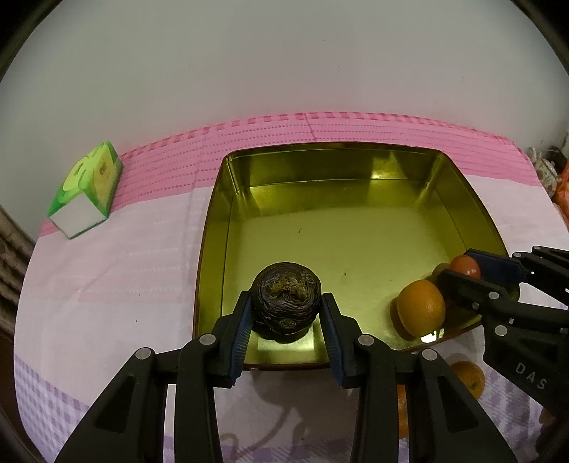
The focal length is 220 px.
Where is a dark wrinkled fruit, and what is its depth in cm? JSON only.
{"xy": [286, 302], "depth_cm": 10.4}
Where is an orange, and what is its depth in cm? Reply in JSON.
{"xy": [421, 308], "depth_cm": 11.9}
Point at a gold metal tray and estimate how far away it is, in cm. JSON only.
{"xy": [356, 177], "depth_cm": 22.4}
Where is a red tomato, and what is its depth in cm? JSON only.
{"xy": [464, 265], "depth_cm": 11.4}
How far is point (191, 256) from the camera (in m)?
0.187
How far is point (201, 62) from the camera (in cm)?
22.8
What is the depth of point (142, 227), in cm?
21.2
